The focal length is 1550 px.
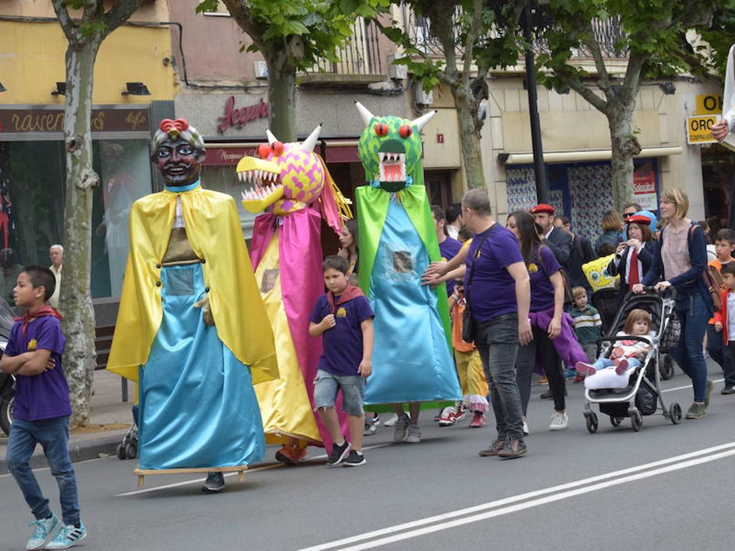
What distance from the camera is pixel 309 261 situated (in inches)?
449

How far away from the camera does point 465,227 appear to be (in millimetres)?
14968

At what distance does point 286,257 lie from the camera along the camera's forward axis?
11.4 m

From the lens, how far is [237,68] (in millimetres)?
24130

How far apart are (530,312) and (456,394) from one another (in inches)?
35.6

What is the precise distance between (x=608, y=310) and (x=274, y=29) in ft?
15.3

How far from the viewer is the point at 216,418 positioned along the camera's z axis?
9.67m

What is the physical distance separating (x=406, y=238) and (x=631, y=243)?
11.7 ft

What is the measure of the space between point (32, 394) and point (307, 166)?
400 centimetres

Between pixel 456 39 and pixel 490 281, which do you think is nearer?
pixel 490 281

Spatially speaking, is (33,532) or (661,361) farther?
(661,361)

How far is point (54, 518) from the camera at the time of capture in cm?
823

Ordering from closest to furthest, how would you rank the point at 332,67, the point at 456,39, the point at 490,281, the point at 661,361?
the point at 490,281
the point at 661,361
the point at 456,39
the point at 332,67

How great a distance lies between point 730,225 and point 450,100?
52.1 ft

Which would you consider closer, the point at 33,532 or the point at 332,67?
the point at 33,532

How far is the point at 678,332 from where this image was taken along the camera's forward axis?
12.0m

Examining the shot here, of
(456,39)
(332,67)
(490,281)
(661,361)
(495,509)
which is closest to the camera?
(495,509)

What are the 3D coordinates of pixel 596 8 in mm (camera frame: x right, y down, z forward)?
(3252, -3801, 22000)

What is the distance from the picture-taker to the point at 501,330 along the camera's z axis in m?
10.4

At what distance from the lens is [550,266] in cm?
1181

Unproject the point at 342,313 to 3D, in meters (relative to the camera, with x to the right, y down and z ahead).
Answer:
(-0.17, 0.26, 10.81)

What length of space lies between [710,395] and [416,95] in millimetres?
14594

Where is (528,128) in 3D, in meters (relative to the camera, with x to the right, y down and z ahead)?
(3.10, -2.83, 29.74)
